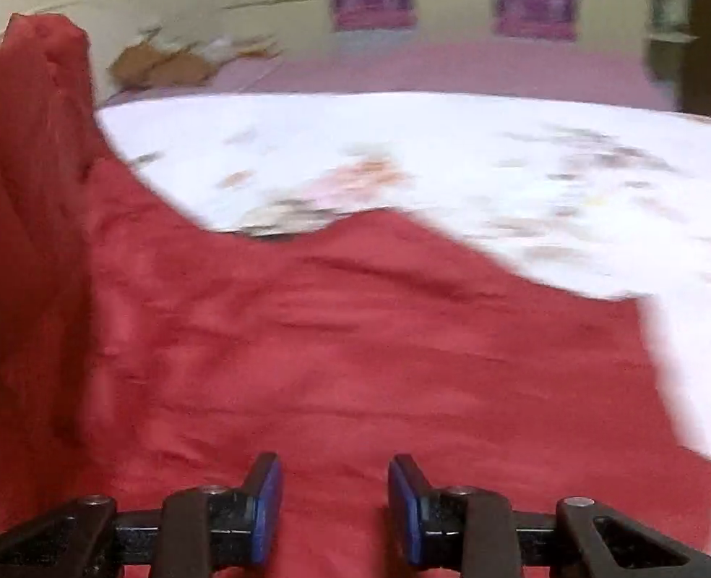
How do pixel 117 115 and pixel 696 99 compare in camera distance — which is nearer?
pixel 117 115

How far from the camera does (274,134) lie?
57.4 cm

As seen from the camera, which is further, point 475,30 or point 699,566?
point 475,30

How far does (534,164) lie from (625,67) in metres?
1.551

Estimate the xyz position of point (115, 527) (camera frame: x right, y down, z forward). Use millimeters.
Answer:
(-41, 41, 80)

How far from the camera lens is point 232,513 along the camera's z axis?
3.62 inches

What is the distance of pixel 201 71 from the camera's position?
5.773 feet

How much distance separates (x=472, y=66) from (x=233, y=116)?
4.083ft

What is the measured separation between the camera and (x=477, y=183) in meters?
0.448

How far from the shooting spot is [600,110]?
1.951 ft

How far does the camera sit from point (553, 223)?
39.3 cm

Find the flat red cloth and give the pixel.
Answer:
(373,343)

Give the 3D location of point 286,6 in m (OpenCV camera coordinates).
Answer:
(-0.313, -1.338, 2.295)

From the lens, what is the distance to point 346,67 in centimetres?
179.7

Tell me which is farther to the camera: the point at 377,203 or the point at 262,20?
the point at 262,20

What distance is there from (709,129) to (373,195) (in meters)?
0.459

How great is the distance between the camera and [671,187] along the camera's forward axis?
432 millimetres

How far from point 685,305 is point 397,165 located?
277 mm
